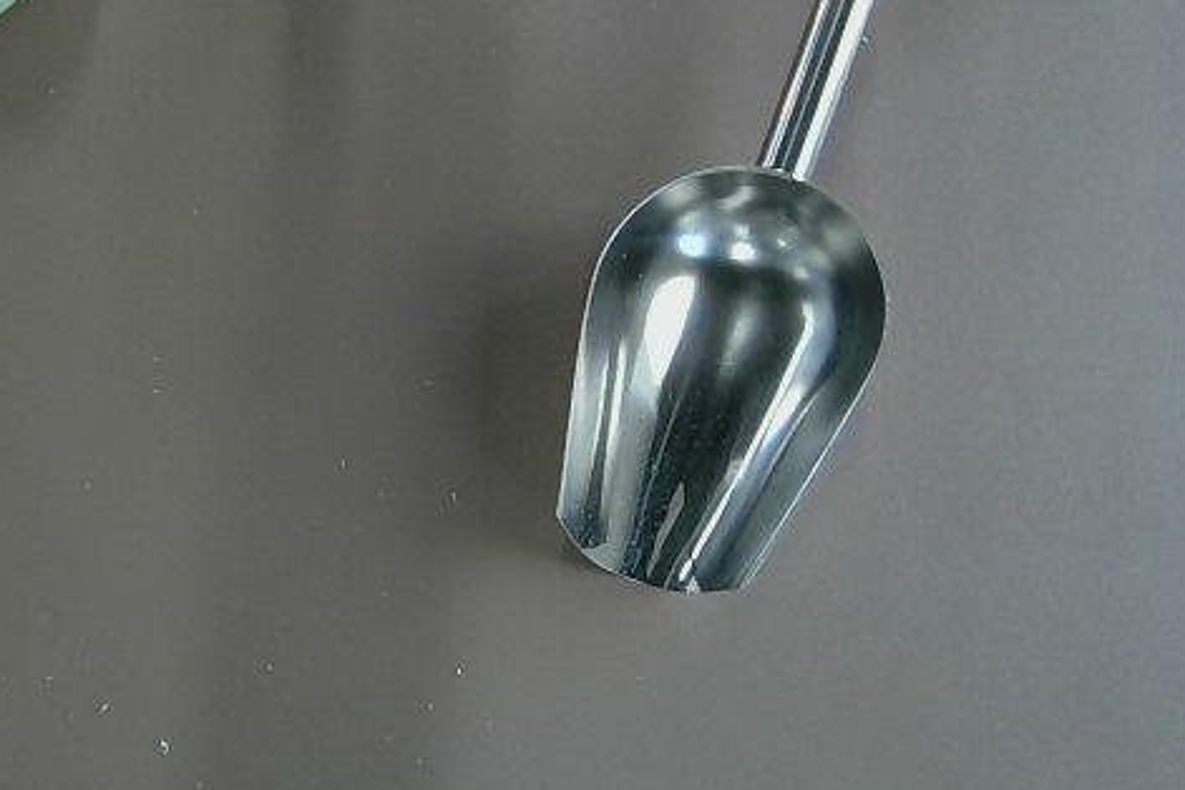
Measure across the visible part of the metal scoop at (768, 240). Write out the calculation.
True size ≈ 8.1 cm
Edges: (637, 208), (876, 268)
Apparent size = √((876 − 637)² + (268 − 208)²) = 246 px
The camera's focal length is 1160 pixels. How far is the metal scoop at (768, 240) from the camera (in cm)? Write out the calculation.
Distance from the camera = focal length × true size ÷ apparent size = 1160 × 8.1 ÷ 246 = 38.2 cm
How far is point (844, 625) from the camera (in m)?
0.42
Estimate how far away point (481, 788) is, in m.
0.42
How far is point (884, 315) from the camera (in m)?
0.38
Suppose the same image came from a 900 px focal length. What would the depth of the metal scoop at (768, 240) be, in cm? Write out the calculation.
Distance from the camera = focal length × true size ÷ apparent size = 900 × 8.1 ÷ 246 = 29.6 cm
